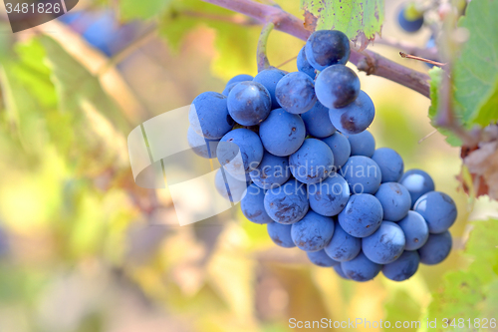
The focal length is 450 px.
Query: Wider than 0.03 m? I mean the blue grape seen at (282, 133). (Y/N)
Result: N
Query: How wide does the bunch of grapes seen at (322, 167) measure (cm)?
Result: approx. 5.7 cm
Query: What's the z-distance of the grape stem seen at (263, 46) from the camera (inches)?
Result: approx. 6.5 in
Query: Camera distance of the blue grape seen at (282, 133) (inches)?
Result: approx. 5.5 in
